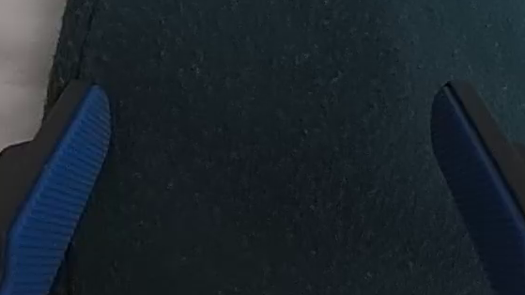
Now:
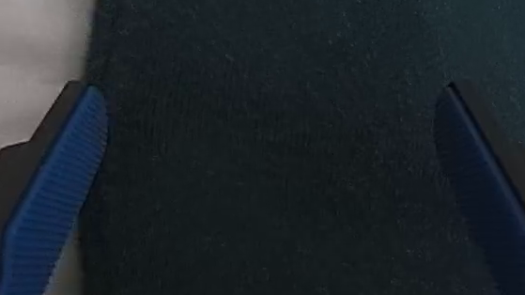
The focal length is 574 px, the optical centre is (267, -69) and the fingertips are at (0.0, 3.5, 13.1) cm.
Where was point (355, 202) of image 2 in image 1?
[313, 220]
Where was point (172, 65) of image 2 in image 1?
[138, 72]
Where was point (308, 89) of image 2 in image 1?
[271, 105]
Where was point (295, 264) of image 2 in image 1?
[254, 279]
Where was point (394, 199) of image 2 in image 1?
[352, 219]
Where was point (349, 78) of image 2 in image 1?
[311, 96]
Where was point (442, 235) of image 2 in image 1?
[398, 257]
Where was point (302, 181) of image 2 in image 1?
[263, 196]
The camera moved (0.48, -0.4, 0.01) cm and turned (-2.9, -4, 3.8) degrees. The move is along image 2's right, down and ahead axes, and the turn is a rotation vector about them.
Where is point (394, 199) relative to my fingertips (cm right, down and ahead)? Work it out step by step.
Same point in image 1: (352, 219)
Lens distortion: too large to triangulate
Depth by eye ~ 14.4 cm
Right of the camera ~ 3.5 cm
Down from the camera ~ 7.4 cm
Offset = (right, down, depth) - fingertips = (3.5, 7.4, 14.4) - (0.0, 3.5, 13.1) = (3.5, 3.9, 1.3) cm
Between the fingers? no
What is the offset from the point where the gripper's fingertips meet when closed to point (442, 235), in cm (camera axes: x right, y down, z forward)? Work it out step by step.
Same point in image 1: (398, 257)
Lens distortion: too large to triangulate
Depth by eye ~ 14.2 cm
Right of the camera ~ 5.0 cm
Down from the camera ~ 8.7 cm
Offset = (right, down, depth) - fingertips = (5.0, 8.7, 14.2) - (0.0, 3.5, 13.1) = (5.0, 5.2, 1.1) cm
Between the fingers? no
